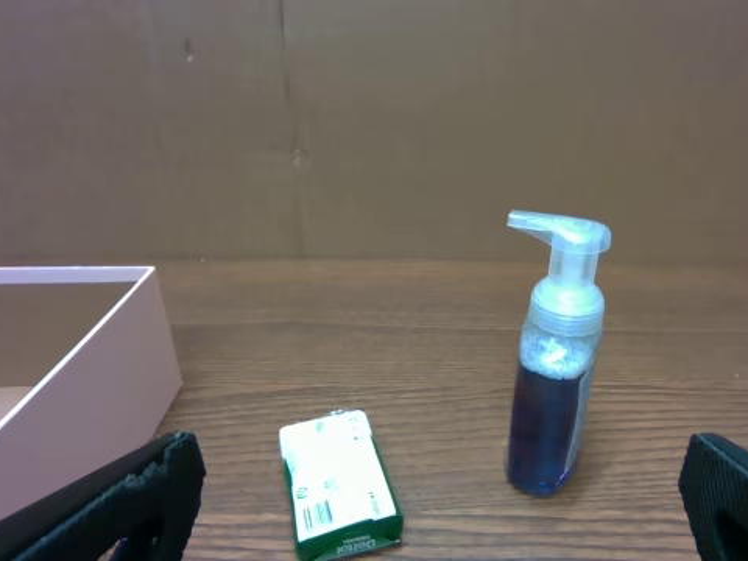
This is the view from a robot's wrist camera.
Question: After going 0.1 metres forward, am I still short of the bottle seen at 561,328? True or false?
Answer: True.

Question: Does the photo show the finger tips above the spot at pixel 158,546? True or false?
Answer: True.

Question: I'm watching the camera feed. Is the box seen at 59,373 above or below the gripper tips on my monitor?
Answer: Above.

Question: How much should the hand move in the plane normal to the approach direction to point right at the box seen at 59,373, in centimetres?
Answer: left by 18.9, down by 7.6

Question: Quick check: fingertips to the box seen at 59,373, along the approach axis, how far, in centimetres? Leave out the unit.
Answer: 13.5

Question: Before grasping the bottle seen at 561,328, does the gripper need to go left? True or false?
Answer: False.

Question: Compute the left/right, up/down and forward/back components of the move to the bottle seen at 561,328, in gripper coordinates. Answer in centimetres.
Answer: right by 6.9, down by 7.0, forward by 17.3

